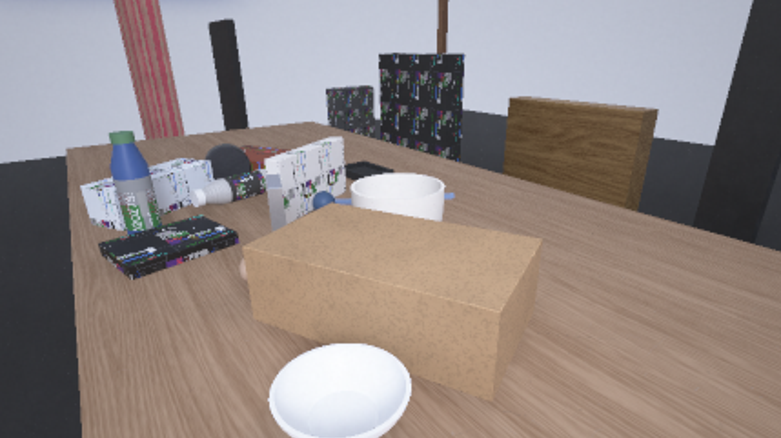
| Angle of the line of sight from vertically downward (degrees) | 69 |
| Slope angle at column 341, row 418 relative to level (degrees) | 0 |
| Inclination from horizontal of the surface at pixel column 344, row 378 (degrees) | 45 |
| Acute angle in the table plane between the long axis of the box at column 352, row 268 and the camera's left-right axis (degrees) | 29 |
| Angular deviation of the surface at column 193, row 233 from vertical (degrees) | 90 |
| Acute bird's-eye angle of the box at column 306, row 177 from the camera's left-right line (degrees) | 66 |
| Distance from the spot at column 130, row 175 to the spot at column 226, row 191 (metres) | 0.175 |
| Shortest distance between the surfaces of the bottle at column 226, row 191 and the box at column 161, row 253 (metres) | 0.063 |
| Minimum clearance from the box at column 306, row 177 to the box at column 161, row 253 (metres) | 0.077 |
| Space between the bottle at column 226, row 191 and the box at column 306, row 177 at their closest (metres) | 0.095 |
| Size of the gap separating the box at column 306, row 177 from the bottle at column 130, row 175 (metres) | 0.162 |
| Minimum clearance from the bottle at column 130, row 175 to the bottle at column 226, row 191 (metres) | 0.077 |
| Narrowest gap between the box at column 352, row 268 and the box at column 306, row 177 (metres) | 0.164 |
